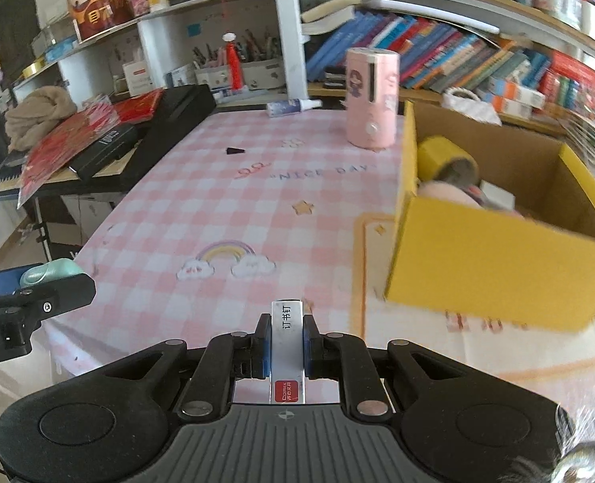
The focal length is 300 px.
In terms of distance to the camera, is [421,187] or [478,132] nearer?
[421,187]

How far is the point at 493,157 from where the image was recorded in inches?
12.64

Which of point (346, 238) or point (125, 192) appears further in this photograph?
point (125, 192)

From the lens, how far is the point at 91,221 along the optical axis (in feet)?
3.748

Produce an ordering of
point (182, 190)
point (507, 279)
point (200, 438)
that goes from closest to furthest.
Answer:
1. point (200, 438)
2. point (507, 279)
3. point (182, 190)

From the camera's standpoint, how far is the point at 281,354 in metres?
0.108

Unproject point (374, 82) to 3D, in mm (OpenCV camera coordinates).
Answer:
(115, -236, 388)

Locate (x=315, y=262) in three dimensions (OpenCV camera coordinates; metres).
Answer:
(0.019, 0.021, 0.302)

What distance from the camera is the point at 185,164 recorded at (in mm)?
482

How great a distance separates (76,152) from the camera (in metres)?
0.533

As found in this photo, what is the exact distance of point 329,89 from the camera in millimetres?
616

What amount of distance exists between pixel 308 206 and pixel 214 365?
12.18 inches

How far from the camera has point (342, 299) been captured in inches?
10.52

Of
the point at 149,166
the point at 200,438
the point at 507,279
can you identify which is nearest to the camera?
the point at 200,438

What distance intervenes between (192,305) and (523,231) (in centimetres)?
28.8

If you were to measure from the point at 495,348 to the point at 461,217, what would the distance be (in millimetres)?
136

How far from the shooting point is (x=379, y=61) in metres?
0.364

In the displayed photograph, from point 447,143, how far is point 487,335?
0.703 feet

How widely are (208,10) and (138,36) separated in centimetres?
30.4

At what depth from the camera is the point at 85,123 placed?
618 millimetres

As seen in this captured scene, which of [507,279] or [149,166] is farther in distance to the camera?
[149,166]

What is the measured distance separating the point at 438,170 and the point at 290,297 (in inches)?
8.16

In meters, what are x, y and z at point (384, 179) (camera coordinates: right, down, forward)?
(0.124, -0.088, 0.404)
